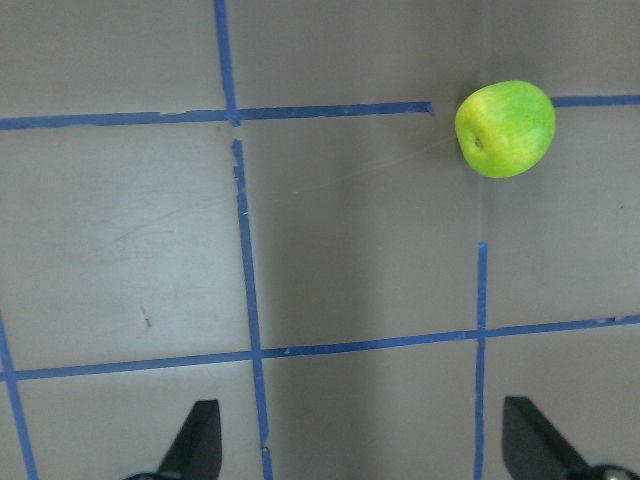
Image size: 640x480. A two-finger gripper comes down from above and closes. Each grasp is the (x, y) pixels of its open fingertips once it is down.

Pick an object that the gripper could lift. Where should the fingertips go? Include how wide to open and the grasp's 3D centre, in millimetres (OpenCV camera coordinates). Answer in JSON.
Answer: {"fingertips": [[501, 181], [509, 76]], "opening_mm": 90, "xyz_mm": [160, -96, 409]}

